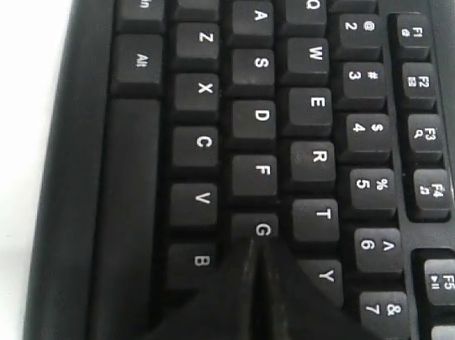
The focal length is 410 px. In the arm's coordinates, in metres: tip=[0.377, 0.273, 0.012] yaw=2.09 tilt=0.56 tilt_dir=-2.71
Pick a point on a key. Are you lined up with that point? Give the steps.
Key: pixel (137, 56)
Going straight down, the gripper lands at: (257, 288)
Offset right in the image ≈ -0.042 m
Offset up in the image ≈ 0.075 m
Image right, in the arm's axes = (cos(yaw), sin(yaw)) = (cos(2.09), sin(2.09)) = (-0.496, 0.868)
Image up, in the arm's axes = (-sin(yaw), cos(yaw)) = (-0.868, -0.496)
Move = offset right · image right + offset up · image up = -0.042 · (-0.496, 0.868) + 0.075 · (-0.868, -0.496) = (-0.044, -0.074) m
New position = tip + move = (0.377, 0.273) + (-0.044, -0.074) = (0.333, 0.199) m
Length of the move = √((-0.044)² + (-0.074)²) = 0.086 m
Lined up (within 0.02 m)? 0.086 ≥ 0.02, so no
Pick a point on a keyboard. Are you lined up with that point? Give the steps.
Keyboard: pixel (224, 117)
Going straight down, the gripper lands at: (257, 288)
Offset right in the image ≈ -0.012 m
Offset up in the image ≈ 0.055 m
Image right, in the arm's axes = (cos(yaw), sin(yaw)) = (cos(2.09), sin(2.09)) = (-0.496, 0.868)
Image up, in the arm's axes = (-sin(yaw), cos(yaw)) = (-0.868, -0.496)
Move = offset right · image right + offset up · image up = -0.012 · (-0.496, 0.868) + 0.055 · (-0.868, -0.496) = (-0.042, -0.038) m
New position = tip + move = (0.377, 0.273) + (-0.042, -0.038) = (0.335, 0.235) m
Length of the move = √((-0.042)² + (-0.038)²) = 0.057 m
Lined up (within 0.02 m)? 0.057 ≥ 0.02, so no
